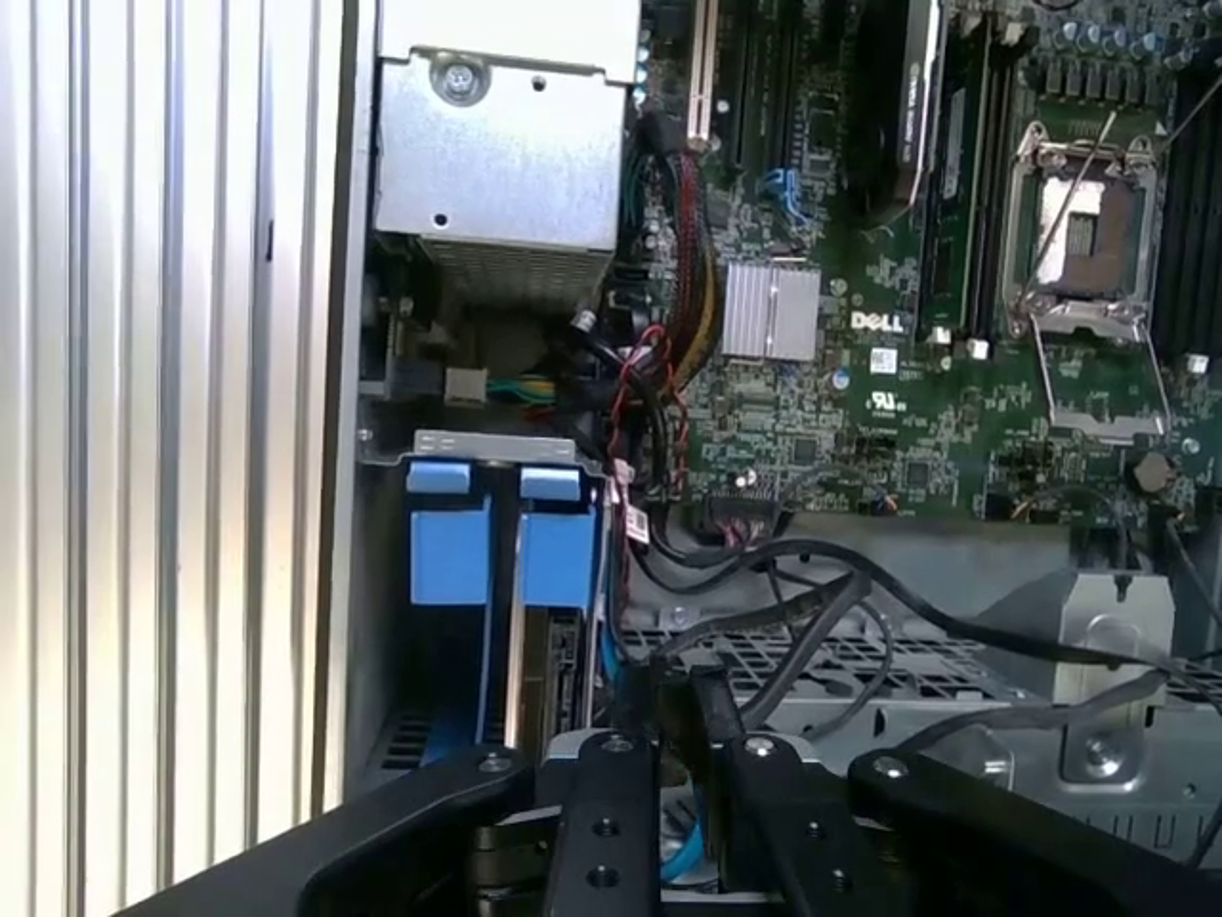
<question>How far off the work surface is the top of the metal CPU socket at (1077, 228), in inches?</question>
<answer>2.1 in</answer>
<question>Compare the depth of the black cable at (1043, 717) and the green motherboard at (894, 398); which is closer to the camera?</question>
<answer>the black cable</answer>
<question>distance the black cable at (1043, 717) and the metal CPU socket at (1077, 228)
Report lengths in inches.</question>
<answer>9.4 in</answer>
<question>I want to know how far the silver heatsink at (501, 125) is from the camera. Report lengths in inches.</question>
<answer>7.6 in</answer>
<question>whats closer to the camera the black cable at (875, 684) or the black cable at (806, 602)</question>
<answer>the black cable at (875, 684)</answer>
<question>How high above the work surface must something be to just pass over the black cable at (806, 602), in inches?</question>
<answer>2.1 in</answer>
